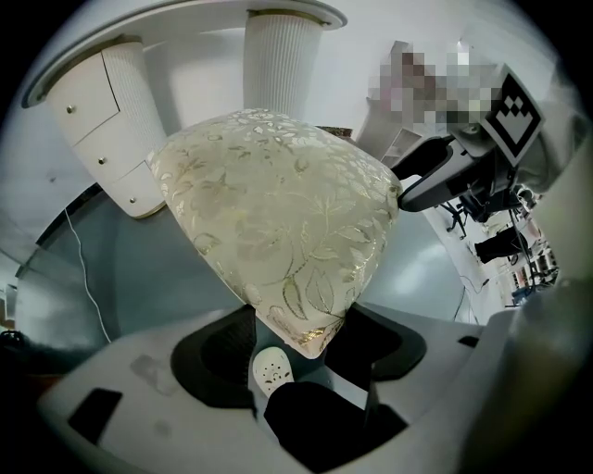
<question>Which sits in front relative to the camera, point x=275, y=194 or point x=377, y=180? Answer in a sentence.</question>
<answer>Of point x=275, y=194 and point x=377, y=180, the one in front from the camera's view is point x=275, y=194.</answer>
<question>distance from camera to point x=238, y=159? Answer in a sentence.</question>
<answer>The z-distance from the camera to point x=238, y=159 is 11.1 cm.</answer>
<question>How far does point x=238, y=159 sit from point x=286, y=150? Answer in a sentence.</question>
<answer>Measured in 3D, the distance from point x=286, y=150 to point x=238, y=159 is 4.6 cm.</answer>
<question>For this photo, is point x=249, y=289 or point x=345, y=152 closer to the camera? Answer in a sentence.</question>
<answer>For point x=249, y=289 versus point x=345, y=152, closer to the camera is point x=249, y=289.</answer>
